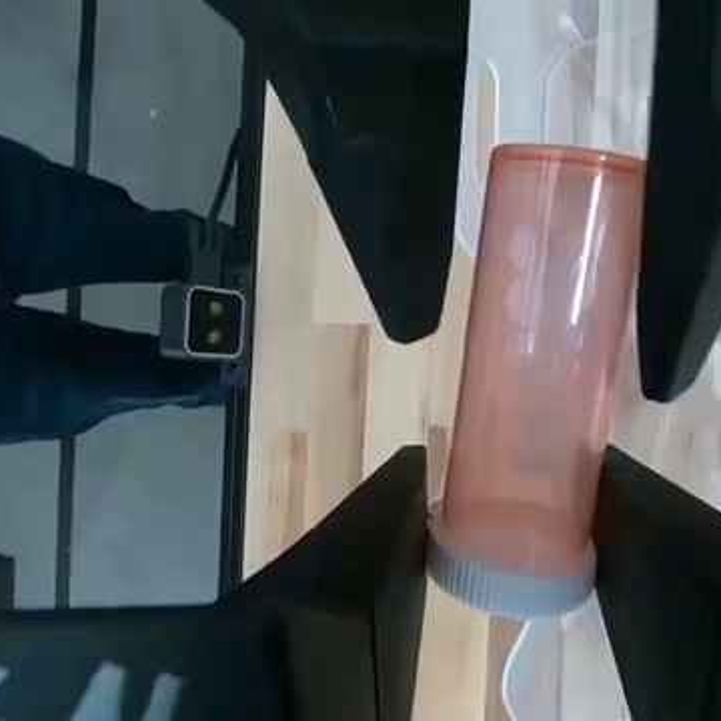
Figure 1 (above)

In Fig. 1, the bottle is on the right.
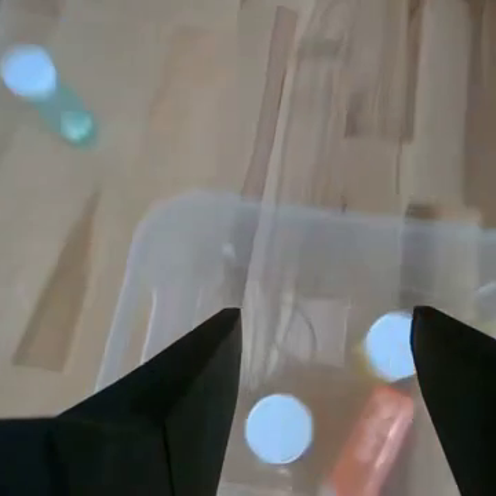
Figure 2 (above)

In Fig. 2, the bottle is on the left.
